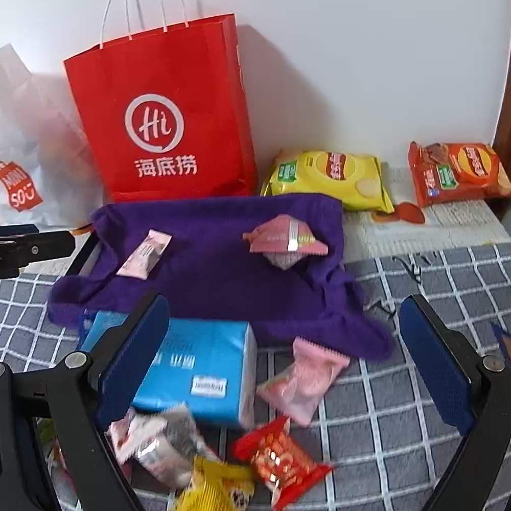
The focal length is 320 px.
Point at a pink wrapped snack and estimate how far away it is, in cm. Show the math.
Pixel: (285, 244)
Edge pixels: (273, 218), (295, 263)
Size in pixels = sqrt((295 - 273)^2 + (263 - 218)^2) = 50 px
Physical size ≈ 5.5 cm
Distance from the camera = focal length * physical size / size in pixels = 320 * 5.5 / 50 = 35.2 cm
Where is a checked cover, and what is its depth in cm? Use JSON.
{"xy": [457, 302], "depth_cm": 30.4}
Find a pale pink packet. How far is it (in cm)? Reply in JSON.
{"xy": [145, 254], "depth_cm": 36.7}
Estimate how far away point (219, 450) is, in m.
0.203
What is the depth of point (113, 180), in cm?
43.2
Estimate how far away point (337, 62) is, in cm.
43.0
